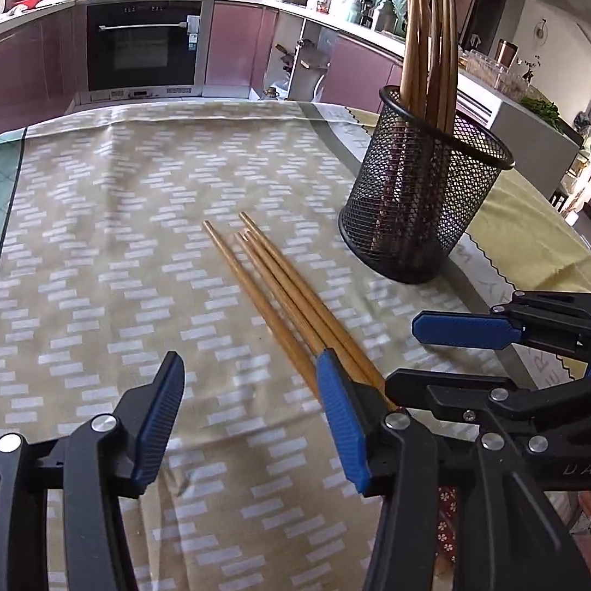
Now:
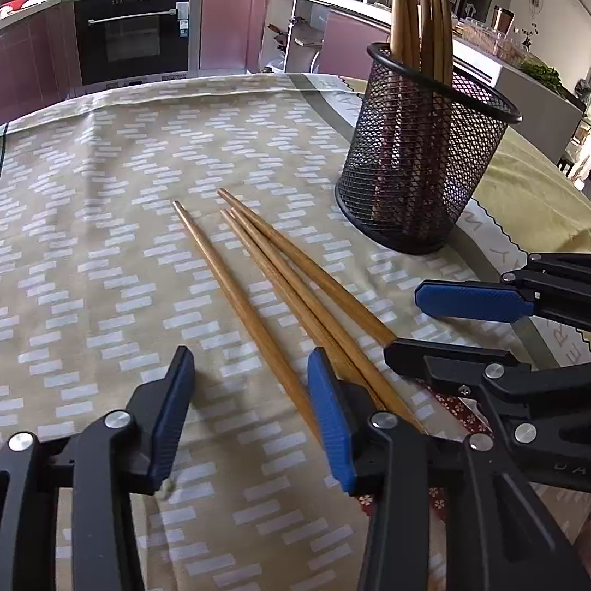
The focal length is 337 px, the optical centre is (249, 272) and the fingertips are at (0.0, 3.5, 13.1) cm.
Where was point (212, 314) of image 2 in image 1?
[226, 328]
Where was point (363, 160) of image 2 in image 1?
[367, 194]
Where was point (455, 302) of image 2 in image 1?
[450, 330]
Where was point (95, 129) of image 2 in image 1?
[114, 143]
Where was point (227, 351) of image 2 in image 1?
[239, 363]
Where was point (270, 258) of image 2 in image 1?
[279, 281]
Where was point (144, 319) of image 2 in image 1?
[163, 330]
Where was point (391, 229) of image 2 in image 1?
[388, 259]
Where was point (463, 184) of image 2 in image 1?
[456, 220]
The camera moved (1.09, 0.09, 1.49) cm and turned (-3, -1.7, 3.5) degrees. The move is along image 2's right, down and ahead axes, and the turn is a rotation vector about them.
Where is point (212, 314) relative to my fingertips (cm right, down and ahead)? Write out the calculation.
Same point in image 1: (226, 328)
Lens distortion: small
With the camera's turn undone = (226, 328) rotated by (3, 1.7, -3.5) degrees = (239, 311)
Shift in x = 239 - 212 = 27 px
Pixels from centre = 239 - 249 = -10 px
Depth = (focal length * move right - pixels from centre * move ahead) / shift = (337 * 1.09 - (-10) * 1.49) / 27 = (367.33 - (-14.9)) / 27 = 382.23 / 27 = 14.2 cm
Right of the camera = (x - centre x) * depth / focal length = (212 - 249) * 14.2 / 337 = -1.6 cm
Down from the camera = (y - centre y) * depth / focal length = (314 - 272) * 14.2 / 337 = 1.8 cm
From the fingertips = (right, down, depth) - fingertips = (-1.6, 1.8, 14.2) - (0.0, 3.5, 13.1) = (-1.6, -1.7, 1.1) cm
Would the fingertips close on that exact spot? maybe
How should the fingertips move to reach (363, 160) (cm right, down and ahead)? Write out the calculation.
Same point in image 1: (367, 194)
Lens distortion: significant, but it mostly cancels in the depth
With the camera's turn undone = (367, 194) rotated by (3, 1.7, -3.5) degrees = (374, 167)
Shift in x = 374 - 363 = 11 px
Pixels from centre = 374 - 249 = 125 px
Depth = (focal length * move right - pixels from centre * move ahead) / shift = (337 * 1.09 - 125 * 1.49) / 11 = (367.33 - 186.25) / 11 = 181.08 / 11 = 16.5 cm
Right of the camera ≈ 6.1 cm
Down from the camera ≈ -5.9 cm
From the fingertips = (right, down, depth) - fingertips = (6.1, -5.9, 16.5) - (0.0, 3.5, 13.1) = (6.1, -9.4, 3.4) cm
Would the fingertips close on that exact spot? no
